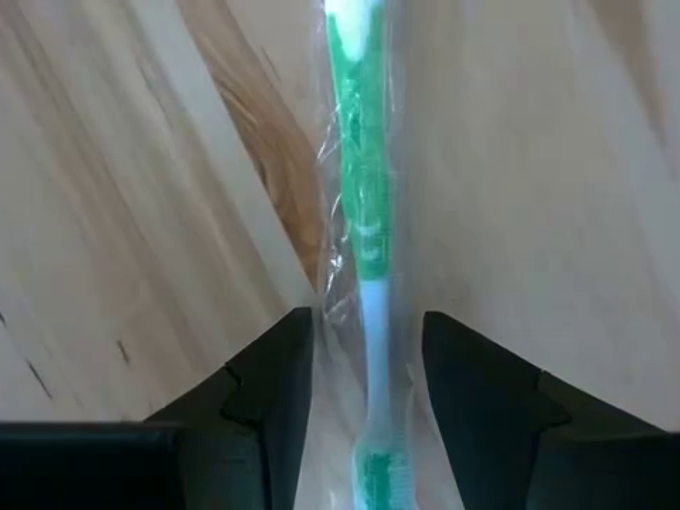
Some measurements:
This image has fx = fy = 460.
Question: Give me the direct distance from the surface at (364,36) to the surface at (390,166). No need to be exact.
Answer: I get 3 cm.

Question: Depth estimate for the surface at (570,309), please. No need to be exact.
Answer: Estimated at 12 cm.

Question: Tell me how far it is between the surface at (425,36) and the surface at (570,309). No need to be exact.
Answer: Best guess: 8 cm.

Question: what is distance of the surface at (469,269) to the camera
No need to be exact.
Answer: Around 12 cm.

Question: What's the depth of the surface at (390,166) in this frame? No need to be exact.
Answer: It's 11 cm away.

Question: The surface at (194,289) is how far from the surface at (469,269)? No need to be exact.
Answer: About 7 cm apart.

